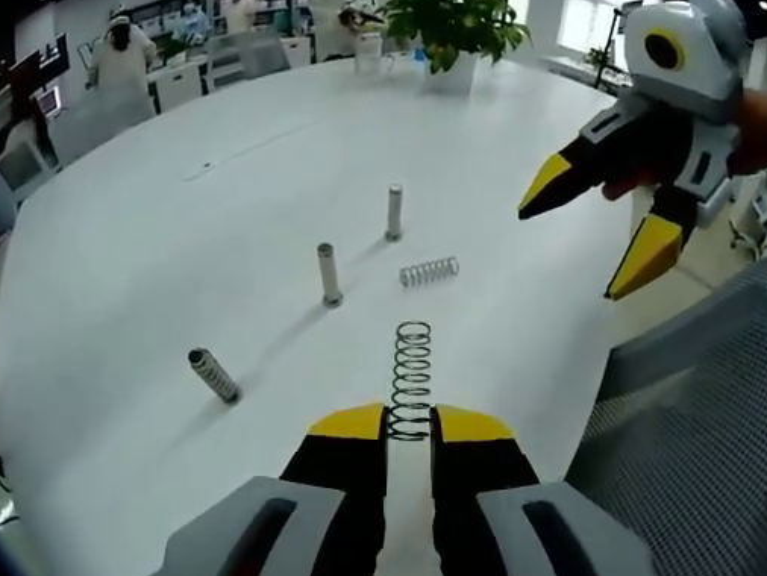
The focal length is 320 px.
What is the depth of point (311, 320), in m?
0.24
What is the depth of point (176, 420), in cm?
16.4
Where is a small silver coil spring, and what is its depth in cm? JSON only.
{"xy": [438, 269], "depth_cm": 29.1}
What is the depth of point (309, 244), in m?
0.31
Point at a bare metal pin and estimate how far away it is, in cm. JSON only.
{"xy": [326, 253], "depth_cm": 22.0}
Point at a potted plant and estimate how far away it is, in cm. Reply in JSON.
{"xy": [461, 26], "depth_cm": 62.5}
